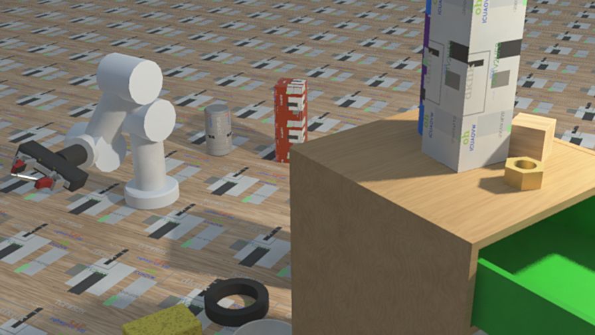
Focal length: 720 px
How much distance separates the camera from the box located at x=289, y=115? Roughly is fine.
1.7 metres
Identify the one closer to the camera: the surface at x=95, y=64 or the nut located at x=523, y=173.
The nut located at x=523, y=173
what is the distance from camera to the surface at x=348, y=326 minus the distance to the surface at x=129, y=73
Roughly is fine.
-0.6 metres
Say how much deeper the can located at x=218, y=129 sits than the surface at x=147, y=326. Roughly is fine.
0.7 metres
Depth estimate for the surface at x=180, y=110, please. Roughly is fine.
2.2 metres
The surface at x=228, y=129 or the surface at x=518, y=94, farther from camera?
The surface at x=518, y=94
